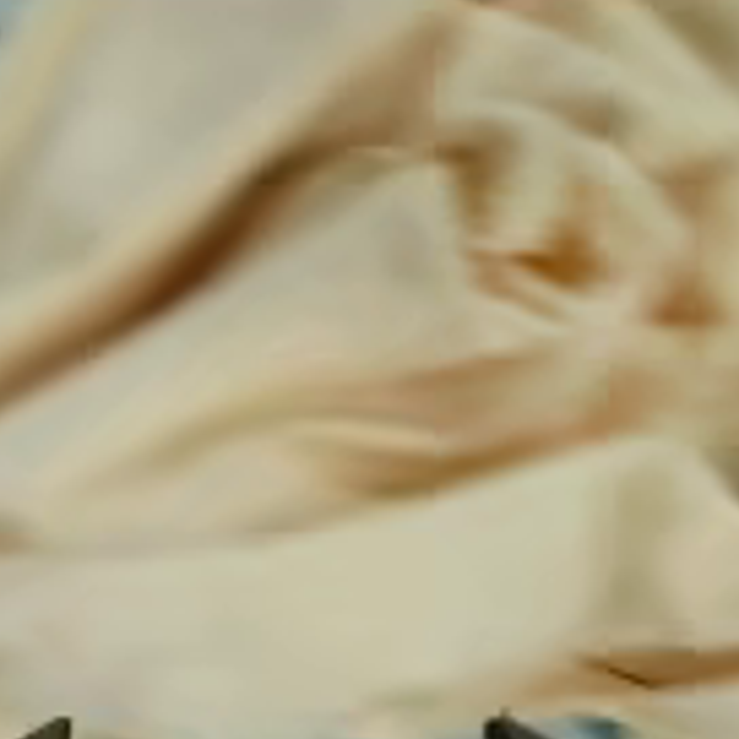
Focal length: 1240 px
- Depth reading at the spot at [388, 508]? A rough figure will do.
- 30 centimetres
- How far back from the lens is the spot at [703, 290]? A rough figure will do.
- 29 centimetres
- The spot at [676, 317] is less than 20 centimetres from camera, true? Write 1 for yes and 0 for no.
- 0
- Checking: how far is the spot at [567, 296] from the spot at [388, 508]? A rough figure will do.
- 6 centimetres
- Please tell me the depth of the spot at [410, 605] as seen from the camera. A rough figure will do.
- 30 centimetres
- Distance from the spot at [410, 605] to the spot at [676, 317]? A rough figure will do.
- 9 centimetres
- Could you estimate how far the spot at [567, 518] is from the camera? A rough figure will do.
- 30 centimetres
